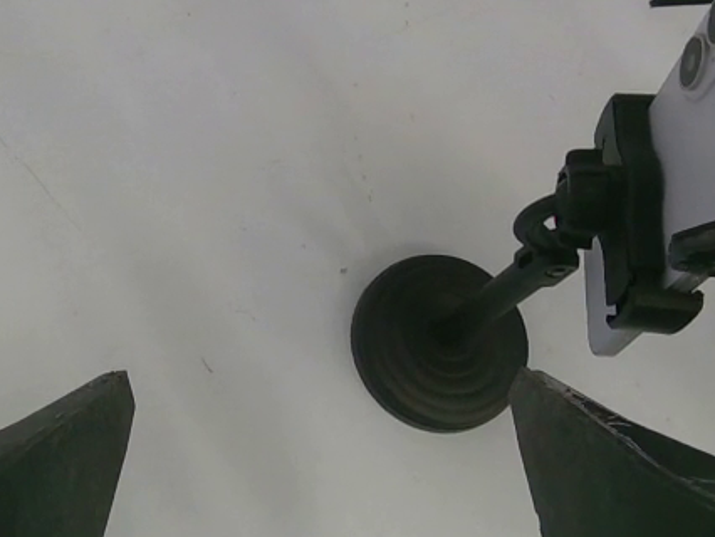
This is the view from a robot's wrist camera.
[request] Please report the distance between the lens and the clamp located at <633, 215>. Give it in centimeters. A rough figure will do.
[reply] about 22 centimeters
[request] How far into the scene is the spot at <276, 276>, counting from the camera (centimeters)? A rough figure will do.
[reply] about 41 centimeters
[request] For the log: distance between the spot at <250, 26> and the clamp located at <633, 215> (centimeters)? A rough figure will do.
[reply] about 34 centimeters
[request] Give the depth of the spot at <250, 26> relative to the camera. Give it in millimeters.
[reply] about 477 millimeters
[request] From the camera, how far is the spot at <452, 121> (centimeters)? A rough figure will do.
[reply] about 49 centimeters
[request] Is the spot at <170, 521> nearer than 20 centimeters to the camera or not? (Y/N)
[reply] N
